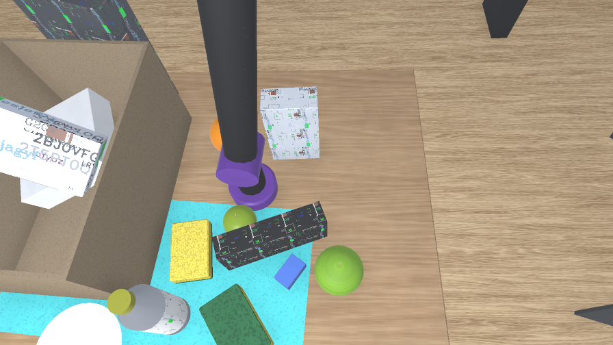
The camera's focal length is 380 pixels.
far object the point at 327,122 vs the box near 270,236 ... point at 327,122
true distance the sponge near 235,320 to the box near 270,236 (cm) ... 14
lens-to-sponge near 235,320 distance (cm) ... 59
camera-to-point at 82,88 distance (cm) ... 73
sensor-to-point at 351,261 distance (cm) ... 59
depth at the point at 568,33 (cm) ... 206
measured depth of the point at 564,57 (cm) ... 199
